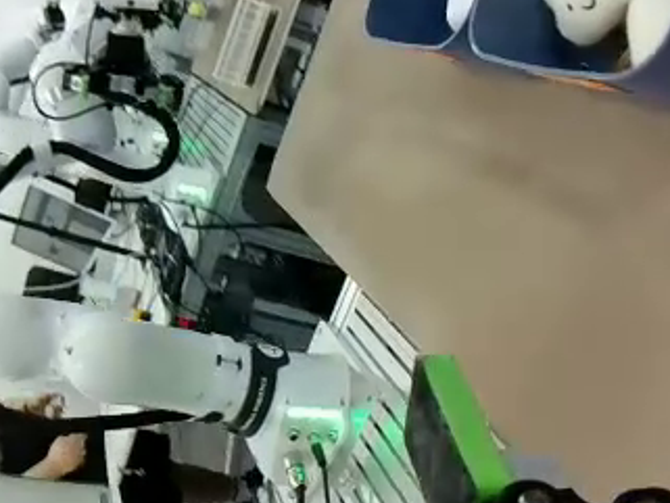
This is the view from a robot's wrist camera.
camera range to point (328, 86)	102 cm
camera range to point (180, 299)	213 cm
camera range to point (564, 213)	52 cm
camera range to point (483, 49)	50 cm
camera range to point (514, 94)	61 cm
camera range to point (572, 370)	47 cm
